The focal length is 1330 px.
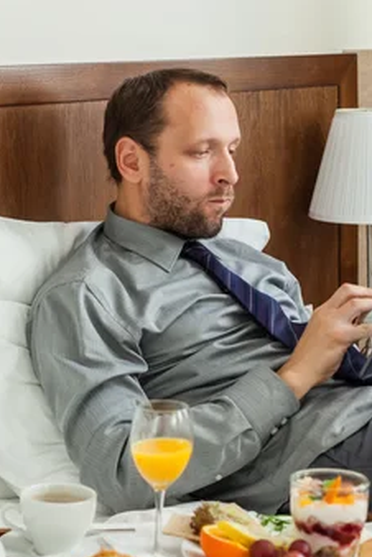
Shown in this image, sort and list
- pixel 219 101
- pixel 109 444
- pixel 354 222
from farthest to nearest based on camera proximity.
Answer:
pixel 354 222
pixel 219 101
pixel 109 444

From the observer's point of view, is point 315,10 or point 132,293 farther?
point 315,10

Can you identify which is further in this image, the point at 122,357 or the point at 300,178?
the point at 300,178

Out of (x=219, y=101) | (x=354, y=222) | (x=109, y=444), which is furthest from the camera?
(x=354, y=222)

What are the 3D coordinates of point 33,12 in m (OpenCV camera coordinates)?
(-0.29, -0.50, 2.50)

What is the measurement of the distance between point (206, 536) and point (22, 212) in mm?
966

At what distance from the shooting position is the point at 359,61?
128 inches

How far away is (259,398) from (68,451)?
31cm

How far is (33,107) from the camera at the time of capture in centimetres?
242

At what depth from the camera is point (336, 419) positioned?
212 cm

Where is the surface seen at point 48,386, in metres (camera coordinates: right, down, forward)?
(-0.21, 0.17, 2.08)

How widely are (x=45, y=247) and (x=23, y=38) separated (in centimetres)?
44

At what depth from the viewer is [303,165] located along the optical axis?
3040 millimetres

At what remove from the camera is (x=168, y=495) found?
204 centimetres

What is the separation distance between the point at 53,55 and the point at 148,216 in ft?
1.38

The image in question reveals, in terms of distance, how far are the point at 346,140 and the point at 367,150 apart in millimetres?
52

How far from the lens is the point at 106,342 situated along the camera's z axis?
6.95ft

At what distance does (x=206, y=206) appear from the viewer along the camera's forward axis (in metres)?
2.34

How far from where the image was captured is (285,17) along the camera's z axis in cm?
306

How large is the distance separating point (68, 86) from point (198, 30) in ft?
1.53

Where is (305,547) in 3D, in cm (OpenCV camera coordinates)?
(14, 32, 158)

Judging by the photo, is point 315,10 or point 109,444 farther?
point 315,10

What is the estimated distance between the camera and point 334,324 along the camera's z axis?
2.12m
